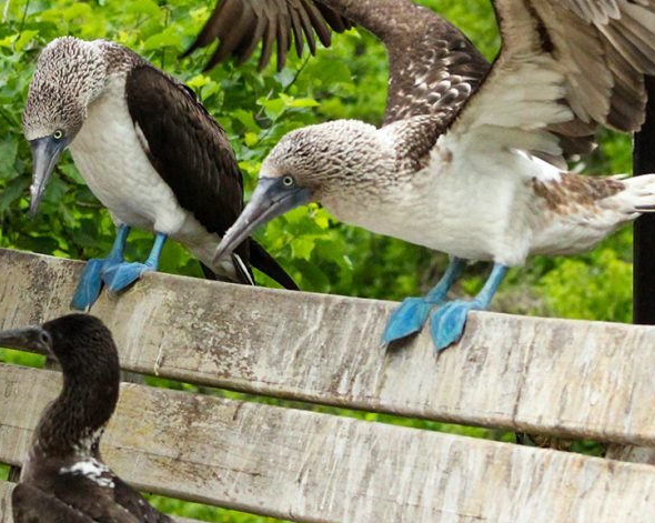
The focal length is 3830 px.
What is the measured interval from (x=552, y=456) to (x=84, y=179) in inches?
130

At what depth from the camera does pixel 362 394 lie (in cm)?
726

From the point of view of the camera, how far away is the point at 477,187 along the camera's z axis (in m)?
7.91

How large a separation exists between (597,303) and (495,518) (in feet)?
43.2

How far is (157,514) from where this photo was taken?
6.27 meters

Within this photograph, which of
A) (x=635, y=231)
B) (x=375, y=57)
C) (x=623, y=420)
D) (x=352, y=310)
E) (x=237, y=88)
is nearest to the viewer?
(x=623, y=420)

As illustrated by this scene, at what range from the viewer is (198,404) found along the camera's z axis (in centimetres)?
782

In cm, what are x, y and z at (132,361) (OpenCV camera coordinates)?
(-42, 22, 826)

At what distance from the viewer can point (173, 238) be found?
976 centimetres

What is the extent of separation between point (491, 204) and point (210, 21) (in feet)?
9.02

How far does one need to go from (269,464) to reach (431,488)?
669 millimetres

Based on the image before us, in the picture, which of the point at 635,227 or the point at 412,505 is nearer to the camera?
the point at 412,505

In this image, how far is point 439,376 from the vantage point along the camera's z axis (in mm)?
6993

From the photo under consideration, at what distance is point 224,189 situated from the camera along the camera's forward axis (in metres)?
9.48

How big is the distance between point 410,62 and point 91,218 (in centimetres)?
201

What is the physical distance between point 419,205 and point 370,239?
15196 mm

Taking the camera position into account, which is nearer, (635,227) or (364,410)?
(364,410)

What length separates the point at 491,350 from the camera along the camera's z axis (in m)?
6.85

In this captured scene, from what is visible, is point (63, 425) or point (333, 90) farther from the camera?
point (333, 90)

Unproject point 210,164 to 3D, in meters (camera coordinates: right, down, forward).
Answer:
(-0.29, -0.24, 9.37)

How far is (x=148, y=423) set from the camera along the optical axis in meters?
7.97

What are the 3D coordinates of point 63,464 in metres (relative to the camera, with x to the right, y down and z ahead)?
(-0.44, 0.34, 6.41)

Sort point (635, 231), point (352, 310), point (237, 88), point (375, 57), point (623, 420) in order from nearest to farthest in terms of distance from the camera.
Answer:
point (623, 420) < point (352, 310) < point (635, 231) < point (237, 88) < point (375, 57)
